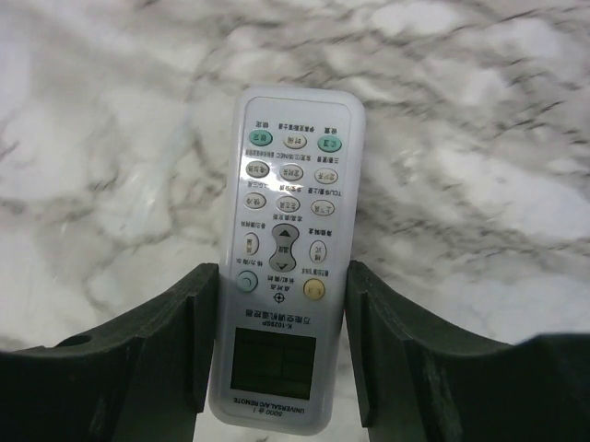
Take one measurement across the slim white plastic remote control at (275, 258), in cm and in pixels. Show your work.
Real size ≈ 4.4 cm
Endpoints: (223, 253), (348, 265)
Size in pixels = √((348 − 223)² + (265 − 253)²) = 126 px
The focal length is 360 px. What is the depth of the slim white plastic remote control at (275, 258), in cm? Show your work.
Depth = focal length × real size ÷ size in pixels = 360 × 4.4 ÷ 126 = 12.6 cm
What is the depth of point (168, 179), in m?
0.166
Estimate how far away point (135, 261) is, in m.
0.174
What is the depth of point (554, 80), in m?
0.143
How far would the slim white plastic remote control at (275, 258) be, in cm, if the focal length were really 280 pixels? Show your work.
Depth = focal length × real size ÷ size in pixels = 280 × 4.4 ÷ 126 = 9.8 cm
